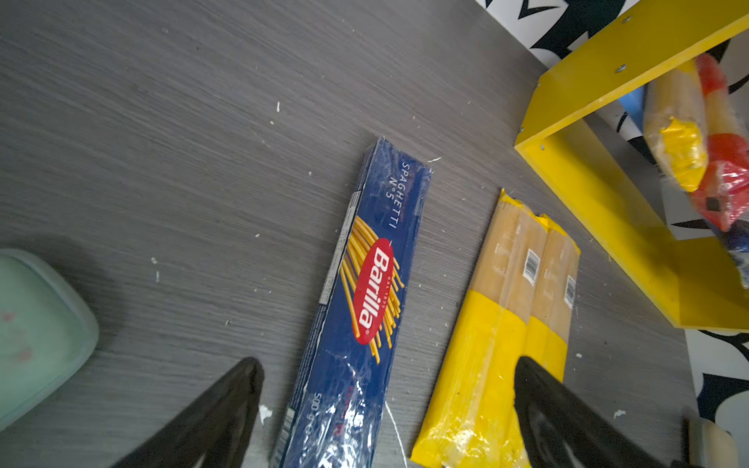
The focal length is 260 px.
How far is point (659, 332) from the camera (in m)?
0.499
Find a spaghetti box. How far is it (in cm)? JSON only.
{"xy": [334, 412], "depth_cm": 18.9}
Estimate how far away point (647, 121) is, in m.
0.276
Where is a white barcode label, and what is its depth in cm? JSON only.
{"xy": [531, 259], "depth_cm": 33.0}
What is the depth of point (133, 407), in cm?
16.8
